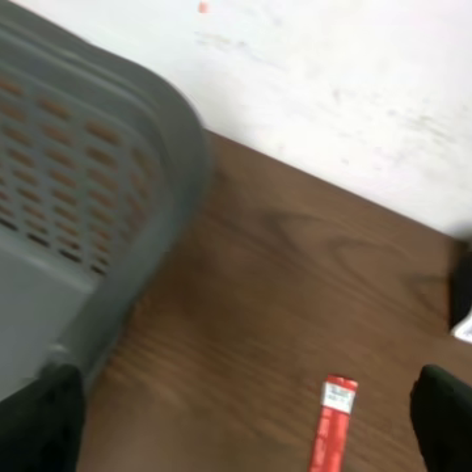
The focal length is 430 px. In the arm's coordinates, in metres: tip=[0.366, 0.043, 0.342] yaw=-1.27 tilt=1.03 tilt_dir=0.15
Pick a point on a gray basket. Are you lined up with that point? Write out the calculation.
Gray basket: pixel (17, 156)
Where the gripper would land, going straight down: (149, 471)
Gap right in the picture ~ -0.136 m
Gap up in the picture ~ 0.202 m
Picture right, in the arm's axes = (cos(yaw), sin(yaw)) = (cos(-1.27), sin(-1.27)) = (0.296, -0.955)
Picture up, in the arm's axes = (-sin(yaw), cos(yaw)) = (0.955, 0.296)
Move = gap right * picture right + gap up * picture up = -0.136 * (0.296, -0.955) + 0.202 * (0.955, 0.296) = (0.153, 0.190) m
Goal = tip + move = (0.366, 0.043) + (0.153, 0.190) = (0.519, 0.233) m
Length of the move = sqrt(0.153**2 + 0.190**2) = 0.244 m
Lined up (within 0.02 m)? 0.244 >= 0.02, so no
